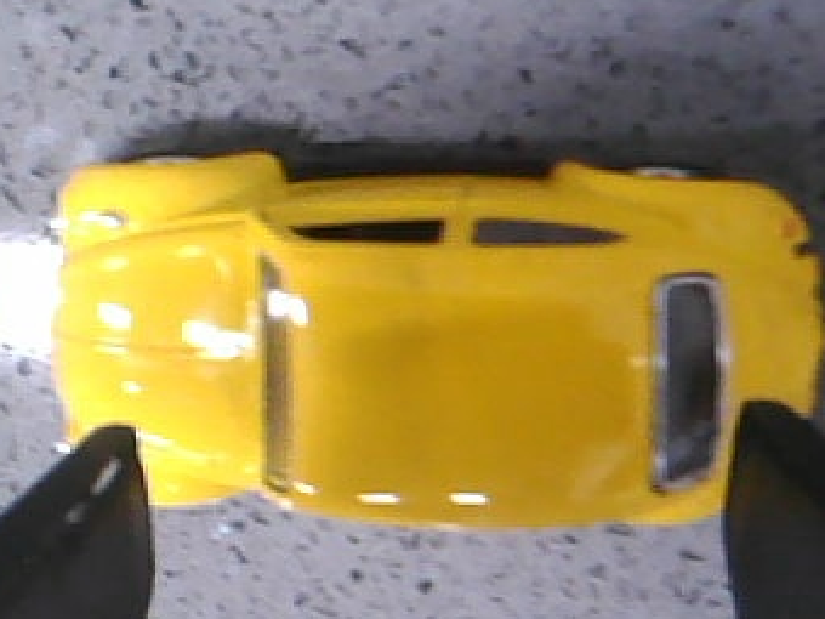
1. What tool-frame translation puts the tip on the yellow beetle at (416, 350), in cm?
Left: 0.5 centimeters, up: 0.2 centimeters and forward: 2.8 centimeters.
